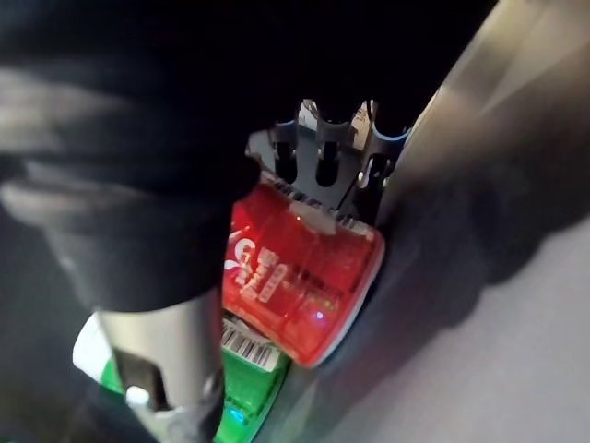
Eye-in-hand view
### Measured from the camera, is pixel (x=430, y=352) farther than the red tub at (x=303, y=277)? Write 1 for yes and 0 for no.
0

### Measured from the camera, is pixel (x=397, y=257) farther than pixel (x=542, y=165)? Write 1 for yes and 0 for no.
1

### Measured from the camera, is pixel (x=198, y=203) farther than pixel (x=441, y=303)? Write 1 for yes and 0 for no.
0

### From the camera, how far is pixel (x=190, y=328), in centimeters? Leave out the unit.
7.1

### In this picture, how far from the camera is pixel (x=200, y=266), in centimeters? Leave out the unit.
6.3

